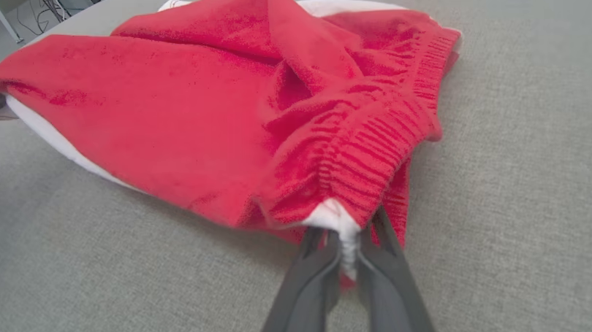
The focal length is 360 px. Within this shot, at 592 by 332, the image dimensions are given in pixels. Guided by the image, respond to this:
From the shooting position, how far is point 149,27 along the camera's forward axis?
0.277 meters

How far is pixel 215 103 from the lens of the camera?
8.76 inches

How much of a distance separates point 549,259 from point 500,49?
0.148m

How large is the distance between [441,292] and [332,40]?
134 mm

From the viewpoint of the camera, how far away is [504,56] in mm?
211

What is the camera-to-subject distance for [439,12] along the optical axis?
0.273 m

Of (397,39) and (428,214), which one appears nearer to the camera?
(428,214)

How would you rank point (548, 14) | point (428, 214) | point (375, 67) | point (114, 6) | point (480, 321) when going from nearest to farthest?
point (480, 321), point (428, 214), point (375, 67), point (548, 14), point (114, 6)

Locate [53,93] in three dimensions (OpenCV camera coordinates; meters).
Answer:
(-0.144, -0.043, 0.234)

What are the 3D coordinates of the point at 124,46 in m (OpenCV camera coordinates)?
(-0.114, -0.081, 0.259)

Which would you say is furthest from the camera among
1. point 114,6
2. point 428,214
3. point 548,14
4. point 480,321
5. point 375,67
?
point 114,6

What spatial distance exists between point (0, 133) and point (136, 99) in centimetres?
20.7

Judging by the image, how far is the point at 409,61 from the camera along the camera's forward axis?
19.0 cm

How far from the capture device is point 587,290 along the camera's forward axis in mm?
116

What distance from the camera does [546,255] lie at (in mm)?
128

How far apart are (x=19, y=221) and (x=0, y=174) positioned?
0.235ft

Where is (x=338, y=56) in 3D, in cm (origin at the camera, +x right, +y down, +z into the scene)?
(2.1, -5.6, 18.3)

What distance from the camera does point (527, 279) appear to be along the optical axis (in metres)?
0.126

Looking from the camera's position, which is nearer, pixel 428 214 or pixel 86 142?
pixel 428 214

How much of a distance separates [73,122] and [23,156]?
12.5cm

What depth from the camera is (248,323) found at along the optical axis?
0.158 meters

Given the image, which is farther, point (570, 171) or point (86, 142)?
point (86, 142)

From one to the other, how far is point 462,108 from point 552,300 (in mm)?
109
